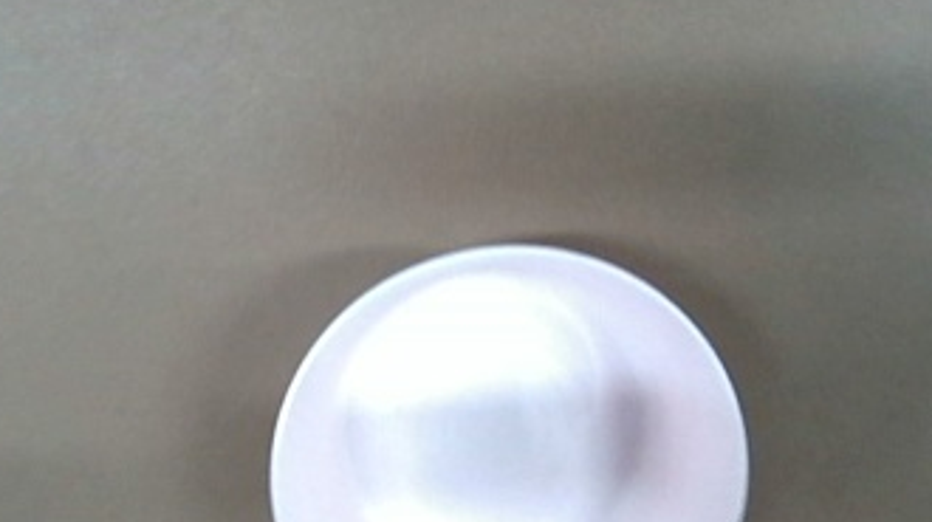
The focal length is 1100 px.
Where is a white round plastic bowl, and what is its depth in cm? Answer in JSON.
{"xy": [512, 450], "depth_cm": 30.4}
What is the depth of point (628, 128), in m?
0.29
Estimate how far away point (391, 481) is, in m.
0.30
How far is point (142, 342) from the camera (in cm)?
30.0
